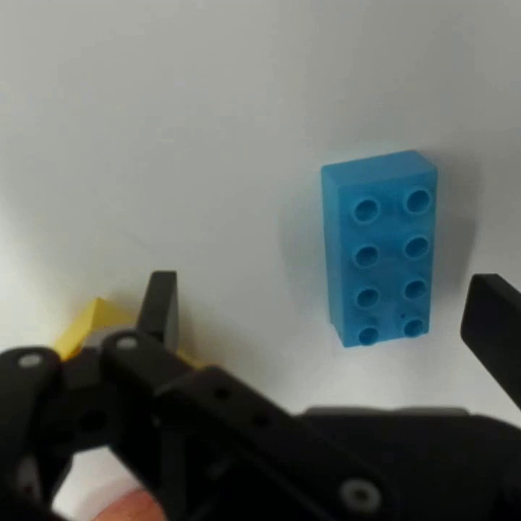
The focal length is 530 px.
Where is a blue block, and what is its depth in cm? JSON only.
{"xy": [379, 189], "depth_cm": 17.6}
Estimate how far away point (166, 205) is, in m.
0.193
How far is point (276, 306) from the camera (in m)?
0.213
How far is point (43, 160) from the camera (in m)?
0.184
